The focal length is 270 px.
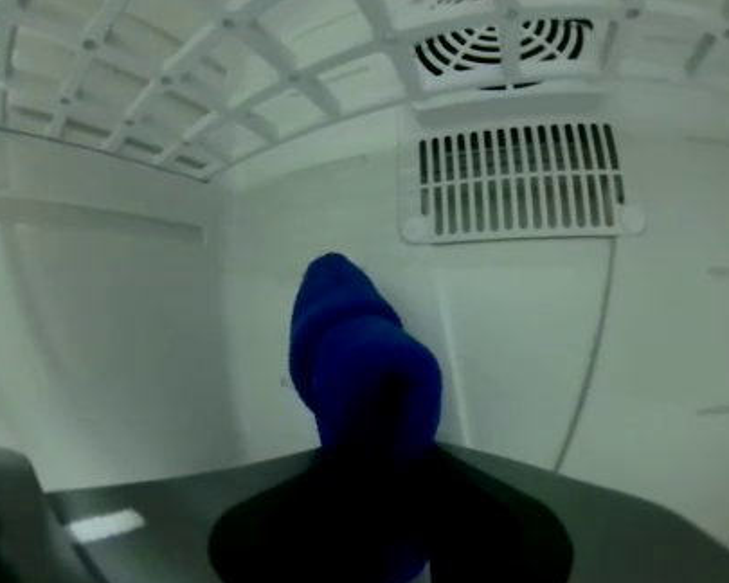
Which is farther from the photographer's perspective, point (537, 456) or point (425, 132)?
point (425, 132)

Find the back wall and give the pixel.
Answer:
[720,321]

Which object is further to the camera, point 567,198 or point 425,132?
point 425,132

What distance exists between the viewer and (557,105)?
0.280 ft

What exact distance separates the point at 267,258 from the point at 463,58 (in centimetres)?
14.4

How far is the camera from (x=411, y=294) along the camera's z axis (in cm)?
12.1

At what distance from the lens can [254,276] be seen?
0.162 metres

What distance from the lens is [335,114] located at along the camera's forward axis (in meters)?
0.106

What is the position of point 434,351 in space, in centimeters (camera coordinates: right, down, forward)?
(3.1, 2.7, 11.5)

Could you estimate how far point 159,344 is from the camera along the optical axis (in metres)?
0.134

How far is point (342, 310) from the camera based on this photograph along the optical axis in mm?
99

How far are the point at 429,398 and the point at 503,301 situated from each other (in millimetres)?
50

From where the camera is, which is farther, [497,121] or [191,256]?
[191,256]

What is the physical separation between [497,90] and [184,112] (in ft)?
0.578

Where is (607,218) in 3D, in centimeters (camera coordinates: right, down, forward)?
(9.6, -3.1, 8.3)

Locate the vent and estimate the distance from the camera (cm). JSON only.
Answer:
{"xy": [521, 180], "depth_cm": 10.0}

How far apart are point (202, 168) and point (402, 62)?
0.139 metres

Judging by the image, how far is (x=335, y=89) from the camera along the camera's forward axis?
0.445ft

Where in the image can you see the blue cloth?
[357,344]

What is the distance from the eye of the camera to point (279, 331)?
15.2 centimetres
